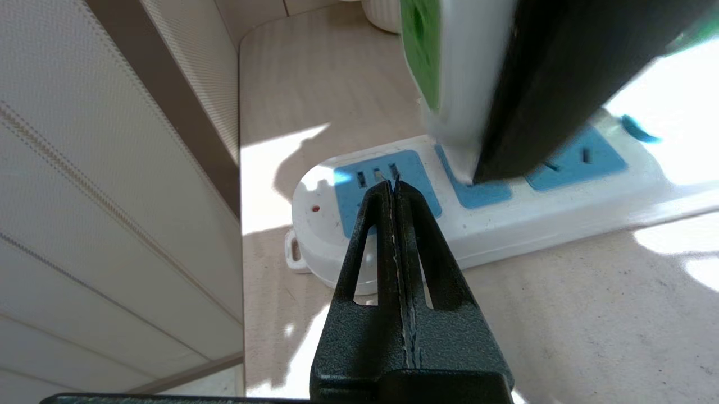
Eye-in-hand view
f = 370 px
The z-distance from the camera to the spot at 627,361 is 0.13 metres.
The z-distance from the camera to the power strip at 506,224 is 0.14 metres.
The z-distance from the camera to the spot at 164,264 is 0.57 metres.
